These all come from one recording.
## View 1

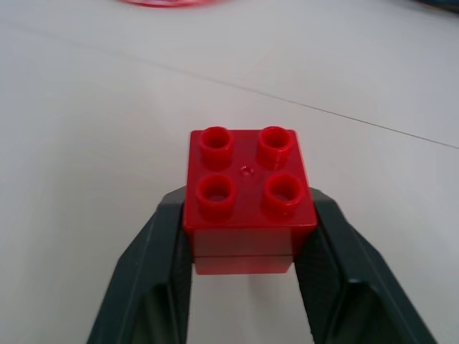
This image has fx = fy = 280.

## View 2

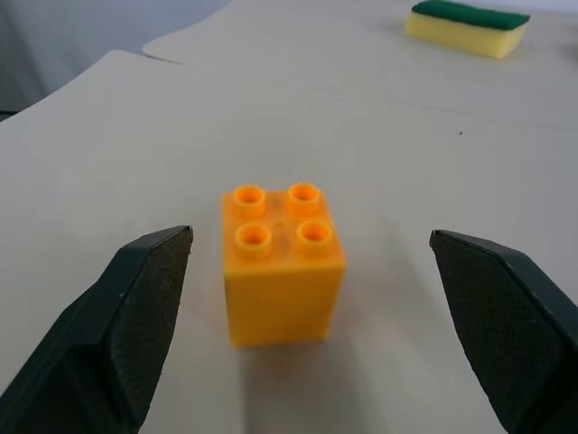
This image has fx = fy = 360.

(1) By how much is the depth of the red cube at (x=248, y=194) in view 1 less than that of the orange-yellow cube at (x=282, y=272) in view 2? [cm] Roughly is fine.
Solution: 2cm
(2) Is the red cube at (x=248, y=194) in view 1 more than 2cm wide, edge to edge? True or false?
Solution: true
